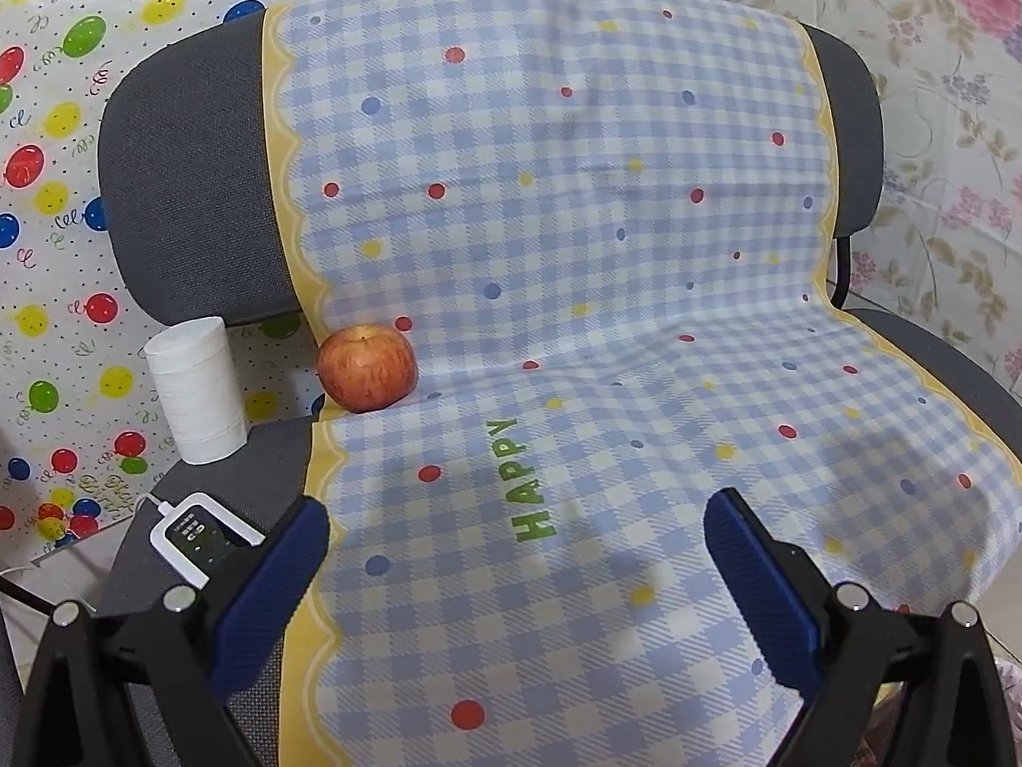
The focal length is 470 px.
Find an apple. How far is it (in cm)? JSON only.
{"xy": [366, 363], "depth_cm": 35.3}
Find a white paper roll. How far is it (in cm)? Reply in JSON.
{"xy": [189, 360], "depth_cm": 29.1}
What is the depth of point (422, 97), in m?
0.32
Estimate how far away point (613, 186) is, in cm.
38.8
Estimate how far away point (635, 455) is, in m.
0.29
